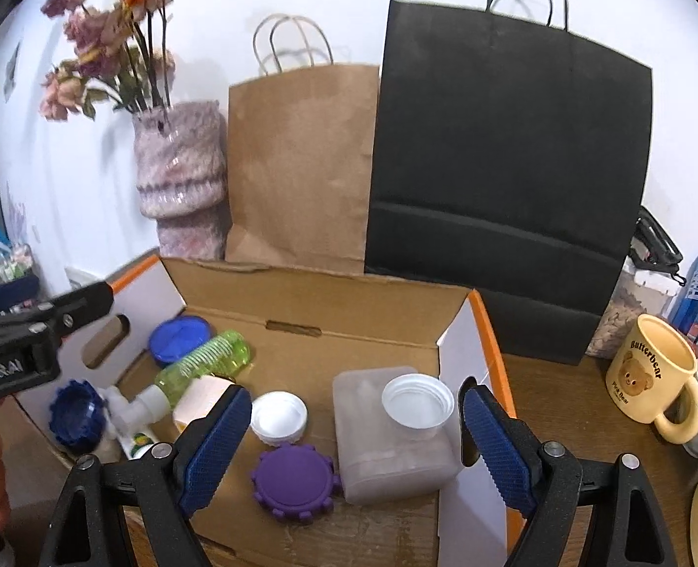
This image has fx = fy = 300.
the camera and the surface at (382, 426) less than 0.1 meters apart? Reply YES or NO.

NO

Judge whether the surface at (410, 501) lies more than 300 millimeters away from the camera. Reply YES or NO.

NO

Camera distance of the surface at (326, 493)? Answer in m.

0.139 meters

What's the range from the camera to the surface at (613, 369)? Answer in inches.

8.5 inches

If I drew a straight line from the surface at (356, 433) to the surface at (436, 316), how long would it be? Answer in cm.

13.9 centimeters

